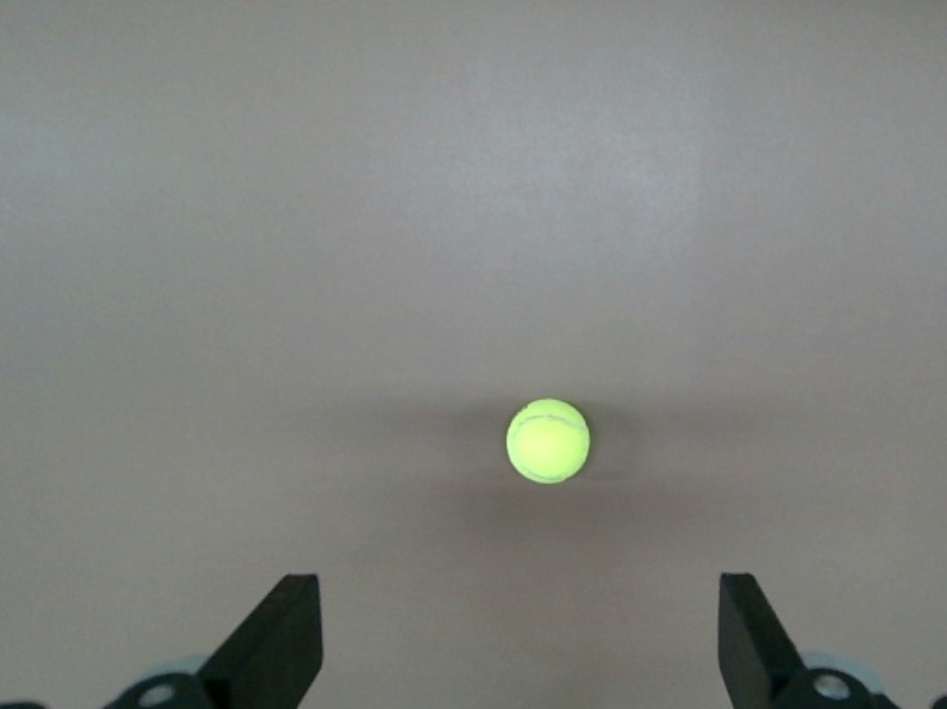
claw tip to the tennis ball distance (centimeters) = 33.0
